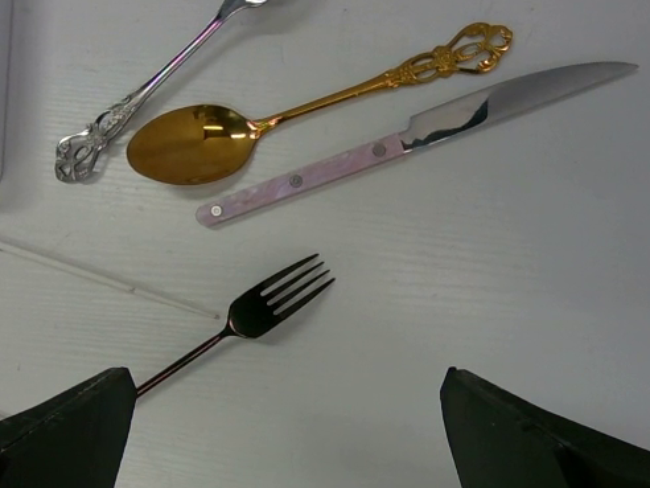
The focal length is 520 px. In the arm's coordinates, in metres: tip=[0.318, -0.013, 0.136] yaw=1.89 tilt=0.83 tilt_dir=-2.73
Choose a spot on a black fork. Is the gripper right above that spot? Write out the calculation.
Black fork: at (262, 306)
Spot straight below the gripper: (315, 338)
Error right in the picture ~ -0.027 m
Error up in the picture ~ 0.018 m
Picture right, in the arm's axes = (cos(yaw), sin(yaw)) = (cos(1.89), sin(1.89)) = (-0.314, 0.949)
Picture up, in the arm's axes = (-sin(yaw), cos(yaw)) = (-0.949, -0.314)
Move = error right * picture right + error up * picture up = -0.027 * (-0.314, 0.949) + 0.018 * (-0.949, -0.314) = (-0.009, -0.031) m
New position = tip + move = (0.318, -0.013) + (-0.009, -0.031) = (0.309, -0.044) m
Distance to move = sqrt((-0.009)**2 + (-0.031)**2) = 0.032 m
Lined up (within 0.02 m)? 0.032 >= 0.02, so no
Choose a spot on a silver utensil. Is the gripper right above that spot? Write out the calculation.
Silver utensil: at (130, 111)
Spot straight below the gripper: (315, 338)
Error right in the picture ~ -0.102 m
Error up in the picture ~ 0.127 m
Picture right, in the arm's axes = (cos(yaw), sin(yaw)) = (cos(1.89), sin(1.89)) = (-0.314, 0.949)
Picture up, in the arm's axes = (-sin(yaw), cos(yaw)) = (-0.949, -0.314)
Move = error right * picture right + error up * picture up = -0.102 * (-0.314, 0.949) + 0.127 * (-0.949, -0.314) = (-0.088, -0.137) m
New position = tip + move = (0.318, -0.013) + (-0.088, -0.137) = (0.230, -0.150) m
Distance to move = sqrt((-0.088)**2 + (-0.137)**2) = 0.163 m
Lined up (within 0.02 m)? 0.163 >= 0.02, so no
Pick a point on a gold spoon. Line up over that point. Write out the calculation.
Gold spoon: at (196, 142)
Spot straight below the gripper: (315, 338)
Error right in the picture ~ -0.058 m
Error up in the picture ~ 0.102 m
Picture right, in the arm's axes = (cos(yaw), sin(yaw)) = (cos(1.89), sin(1.89)) = (-0.314, 0.949)
Picture up, in the arm's axes = (-sin(yaw), cos(yaw)) = (-0.949, -0.314)
Move = error right * picture right + error up * picture up = -0.058 * (-0.314, 0.949) + 0.102 * (-0.949, -0.314) = (-0.079, -0.087) m
New position = tip + move = (0.318, -0.013) + (-0.079, -0.087) = (0.239, -0.100) m
Distance to move = sqrt((-0.079)**2 + (-0.087)**2) = 0.118 m
Lined up before moving (within 0.02 m)? 0.118 >= 0.02, so no
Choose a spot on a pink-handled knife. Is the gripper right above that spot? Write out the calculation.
Pink-handled knife: at (394, 138)
Spot straight below the gripper: (315, 338)
Error right in the picture ~ 0.042 m
Error up in the picture ~ 0.105 m
Picture right, in the arm's axes = (cos(yaw), sin(yaw)) = (cos(1.89), sin(1.89)) = (-0.314, 0.949)
Picture up, in the arm's axes = (-sin(yaw), cos(yaw)) = (-0.949, -0.314)
Move = error right * picture right + error up * picture up = 0.042 * (-0.314, 0.949) + 0.105 * (-0.949, -0.314) = (-0.113, 0.007) m
New position = tip + move = (0.318, -0.013) + (-0.113, 0.007) = (0.205, -0.006) m
Distance to move = sqrt((-0.113)**2 + 0.007**2) = 0.113 m
Lined up (within 0.02 m)? 0.113 >= 0.02, so no
